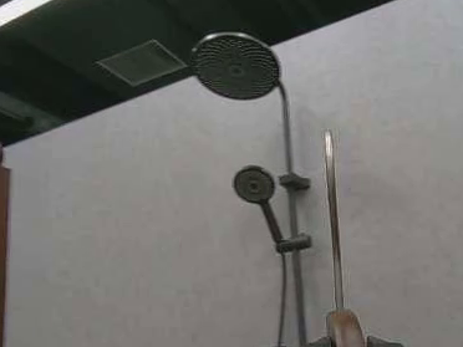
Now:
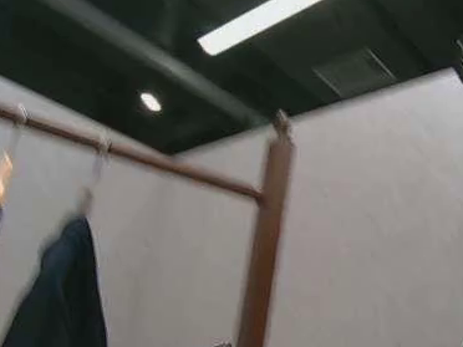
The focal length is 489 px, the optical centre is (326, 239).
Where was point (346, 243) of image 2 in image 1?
[133, 246]
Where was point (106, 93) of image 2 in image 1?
out of view
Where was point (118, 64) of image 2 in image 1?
out of view
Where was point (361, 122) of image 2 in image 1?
[133, 123]
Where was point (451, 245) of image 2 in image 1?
[229, 236]
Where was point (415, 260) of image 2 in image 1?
[199, 254]
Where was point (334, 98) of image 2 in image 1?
[127, 92]
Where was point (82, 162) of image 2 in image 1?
out of view
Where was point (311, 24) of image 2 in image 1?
[85, 14]
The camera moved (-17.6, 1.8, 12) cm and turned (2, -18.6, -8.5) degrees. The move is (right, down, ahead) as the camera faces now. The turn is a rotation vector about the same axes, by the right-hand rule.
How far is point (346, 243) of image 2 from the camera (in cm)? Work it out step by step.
Same point in image 1: (133, 246)
Lens distortion: small
Without the rotation = (133, 246) rotated by (-2, 18.6, 8.5) degrees = (300, 247)
Shift in x = 300 - 346 = -46 px
Pixels from centre = 300 - 326 = -26 px
Depth = (focal length × move right - pixels from centre × move ahead) / shift = (489 × (-17.6) - (-26) × 12) / (-46) = (-8606.4 - (-312)) / (-46) = -8294.4 / (-46) = 180.3 cm
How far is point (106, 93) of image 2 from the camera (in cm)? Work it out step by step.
Same point in image 1: out of view, so can't triangulate
Estimated depth ≈ 519.9 cm
